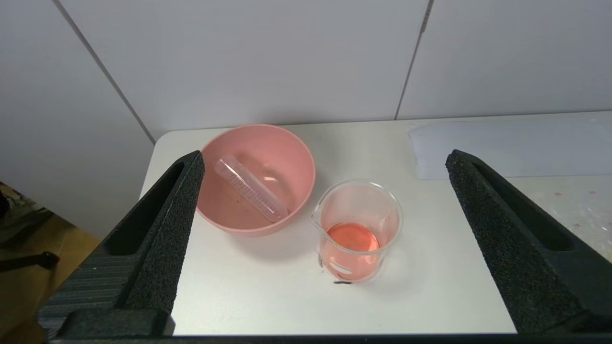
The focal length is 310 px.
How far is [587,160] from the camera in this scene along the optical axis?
0.437m

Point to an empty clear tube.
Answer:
[251,188]

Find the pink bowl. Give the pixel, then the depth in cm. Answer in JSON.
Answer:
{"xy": [292, 158], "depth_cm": 41.1}

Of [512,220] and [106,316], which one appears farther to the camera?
[512,220]

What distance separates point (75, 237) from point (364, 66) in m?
1.375

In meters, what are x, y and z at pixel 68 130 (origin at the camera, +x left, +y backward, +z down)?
(0.386, -0.502, -0.065)

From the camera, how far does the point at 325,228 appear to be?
381mm

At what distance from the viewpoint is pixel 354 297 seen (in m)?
0.357

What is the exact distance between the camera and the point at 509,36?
0.379 metres

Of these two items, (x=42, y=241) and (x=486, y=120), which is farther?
(x=42, y=241)

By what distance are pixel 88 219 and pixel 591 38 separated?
1096 mm

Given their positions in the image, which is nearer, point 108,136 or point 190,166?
point 190,166

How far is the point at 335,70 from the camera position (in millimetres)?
416

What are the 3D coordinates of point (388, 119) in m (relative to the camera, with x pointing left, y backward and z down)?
(-0.140, -0.502, -0.082)

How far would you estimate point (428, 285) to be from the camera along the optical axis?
0.359m

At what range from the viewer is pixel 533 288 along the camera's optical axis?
0.074 m

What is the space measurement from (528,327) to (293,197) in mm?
344

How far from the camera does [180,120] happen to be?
483 millimetres

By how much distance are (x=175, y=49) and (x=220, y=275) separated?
284 millimetres
